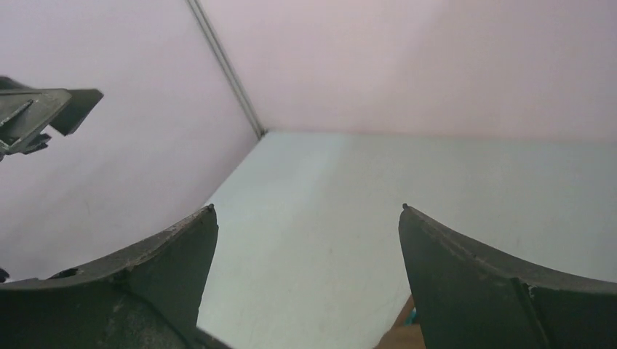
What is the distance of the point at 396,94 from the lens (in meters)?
0.863

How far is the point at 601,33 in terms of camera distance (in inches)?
22.44

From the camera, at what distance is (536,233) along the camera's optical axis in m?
0.586

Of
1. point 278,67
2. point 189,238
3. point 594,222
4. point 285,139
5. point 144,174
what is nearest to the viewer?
point 189,238

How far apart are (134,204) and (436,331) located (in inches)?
38.77

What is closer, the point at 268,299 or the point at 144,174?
the point at 268,299

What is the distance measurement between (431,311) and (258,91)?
3.609ft

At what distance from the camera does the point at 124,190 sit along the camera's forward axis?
88.3 cm

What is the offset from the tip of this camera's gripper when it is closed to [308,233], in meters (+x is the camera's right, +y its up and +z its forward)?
(-0.004, -0.128, 0.623)

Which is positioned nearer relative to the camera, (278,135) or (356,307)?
(356,307)

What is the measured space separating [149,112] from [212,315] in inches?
23.53

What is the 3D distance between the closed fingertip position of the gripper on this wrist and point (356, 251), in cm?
57.0

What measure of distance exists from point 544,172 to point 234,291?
0.736m

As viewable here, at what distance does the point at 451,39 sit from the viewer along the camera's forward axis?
0.695 meters

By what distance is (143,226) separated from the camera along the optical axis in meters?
0.943

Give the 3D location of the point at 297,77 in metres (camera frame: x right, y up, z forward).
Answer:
(-0.042, 0.307, 0.990)

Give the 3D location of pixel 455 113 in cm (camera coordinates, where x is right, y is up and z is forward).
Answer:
(37.5, 16.1, 81.4)

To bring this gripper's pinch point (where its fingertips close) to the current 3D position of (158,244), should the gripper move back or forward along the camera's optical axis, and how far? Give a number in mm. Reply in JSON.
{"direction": "back", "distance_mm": 54}

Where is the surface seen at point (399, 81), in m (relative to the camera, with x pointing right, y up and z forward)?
(0.234, 0.248, 0.828)

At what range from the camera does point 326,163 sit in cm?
94.9

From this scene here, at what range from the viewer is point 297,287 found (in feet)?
2.211

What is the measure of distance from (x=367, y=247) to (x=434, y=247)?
0.601 m

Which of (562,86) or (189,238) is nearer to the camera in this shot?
(189,238)

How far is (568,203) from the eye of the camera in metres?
0.605

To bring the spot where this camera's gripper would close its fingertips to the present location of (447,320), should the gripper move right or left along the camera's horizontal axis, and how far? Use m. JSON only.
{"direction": "right", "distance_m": 0.044}

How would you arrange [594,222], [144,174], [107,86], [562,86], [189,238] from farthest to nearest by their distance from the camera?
1. [144,174]
2. [107,86]
3. [562,86]
4. [594,222]
5. [189,238]

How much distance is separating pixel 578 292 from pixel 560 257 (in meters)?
0.639
